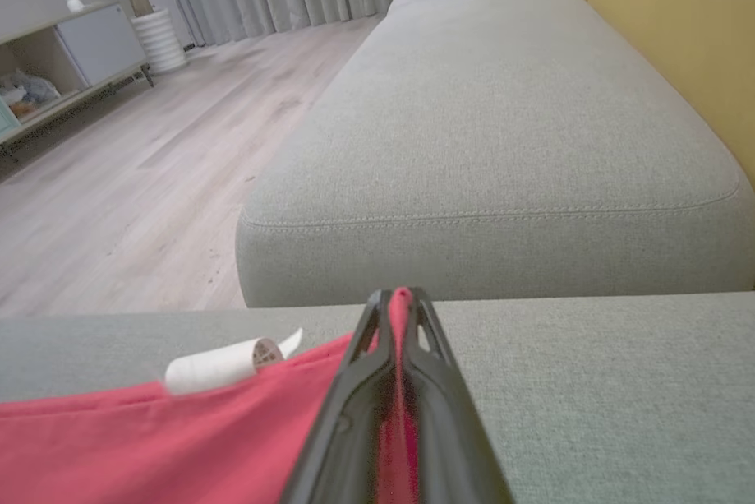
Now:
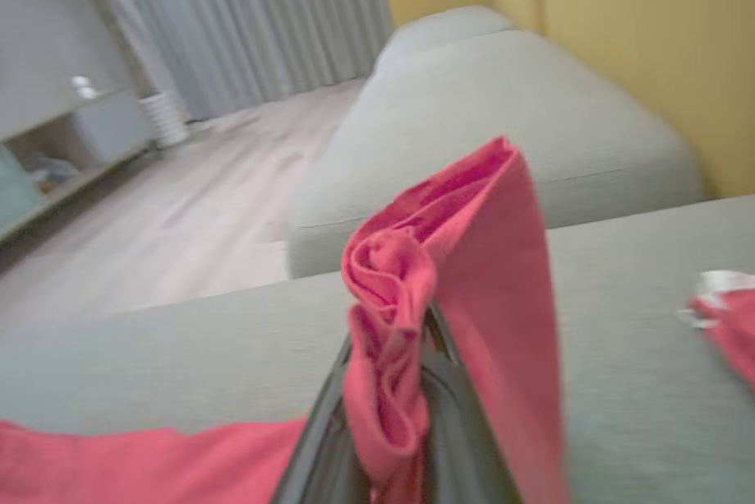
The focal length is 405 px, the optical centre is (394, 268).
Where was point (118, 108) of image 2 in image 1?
[106, 25]
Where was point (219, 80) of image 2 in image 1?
[223, 2]
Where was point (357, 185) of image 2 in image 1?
[326, 177]
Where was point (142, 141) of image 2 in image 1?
[133, 64]
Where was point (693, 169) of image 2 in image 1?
[754, 220]
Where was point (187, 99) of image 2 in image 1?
[188, 20]
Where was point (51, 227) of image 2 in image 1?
[29, 151]
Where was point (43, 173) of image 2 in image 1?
[20, 92]
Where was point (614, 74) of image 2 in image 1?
[665, 61]
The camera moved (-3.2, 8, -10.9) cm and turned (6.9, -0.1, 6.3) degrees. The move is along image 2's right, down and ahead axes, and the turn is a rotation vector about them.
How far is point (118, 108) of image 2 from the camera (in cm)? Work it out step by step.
In image 1: (106, 25)
Lens distortion: too large to triangulate
Estimated depth ≈ 246.5 cm
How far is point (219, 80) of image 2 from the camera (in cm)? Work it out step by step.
In image 1: (223, 2)
Lens distortion: small
With the camera's turn undone = (223, 2) rotated by (-6.9, 0.1, -6.3) degrees = (211, 85)
Parallax in x = 211 − 219 = -8 px, too small to triangulate
Estimated depth ≈ 347.6 cm
